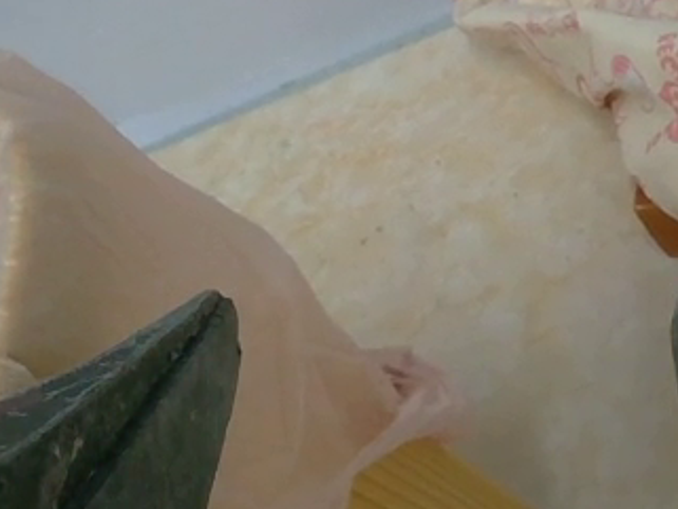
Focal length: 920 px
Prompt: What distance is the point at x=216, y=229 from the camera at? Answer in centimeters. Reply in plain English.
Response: The point at x=216, y=229 lies at roughly 19.9 centimeters from the camera.

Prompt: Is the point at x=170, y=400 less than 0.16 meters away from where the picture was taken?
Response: Yes

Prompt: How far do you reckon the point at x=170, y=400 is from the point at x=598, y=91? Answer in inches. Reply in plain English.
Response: distance from the point at x=170, y=400 to the point at x=598, y=91 is roughly 13.3 inches

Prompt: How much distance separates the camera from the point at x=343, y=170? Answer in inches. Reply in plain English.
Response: From the lens, the point at x=343, y=170 is about 23.2 inches away.

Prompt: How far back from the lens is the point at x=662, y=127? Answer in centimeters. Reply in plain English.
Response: The point at x=662, y=127 sits 36.4 centimeters from the camera.

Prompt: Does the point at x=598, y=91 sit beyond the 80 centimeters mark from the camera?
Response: No

